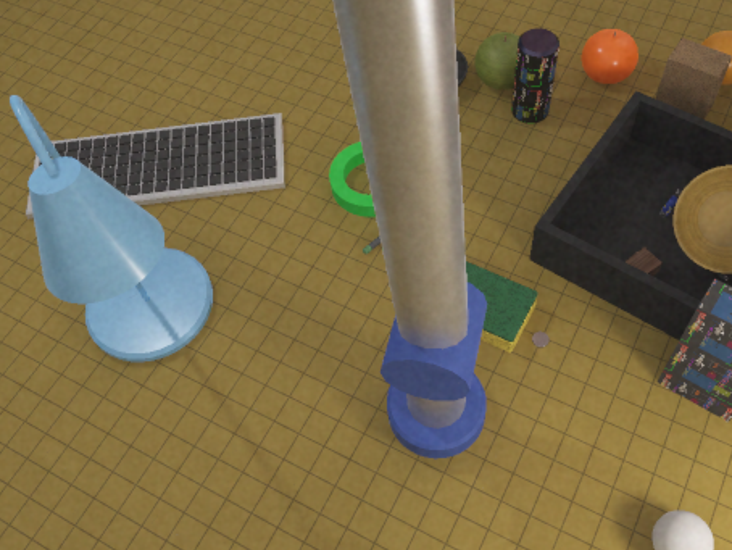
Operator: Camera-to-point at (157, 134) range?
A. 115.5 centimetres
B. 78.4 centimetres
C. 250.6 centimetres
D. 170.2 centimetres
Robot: A
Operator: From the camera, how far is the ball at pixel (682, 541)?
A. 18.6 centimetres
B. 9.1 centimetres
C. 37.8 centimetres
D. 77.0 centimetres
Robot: D
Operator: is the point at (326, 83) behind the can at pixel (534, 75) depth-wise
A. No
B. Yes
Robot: B
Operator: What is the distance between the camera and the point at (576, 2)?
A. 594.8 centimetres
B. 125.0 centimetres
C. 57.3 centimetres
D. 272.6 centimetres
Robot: B
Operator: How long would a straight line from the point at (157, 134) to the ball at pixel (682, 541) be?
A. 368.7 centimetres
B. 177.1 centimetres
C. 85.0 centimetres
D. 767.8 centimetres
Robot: C
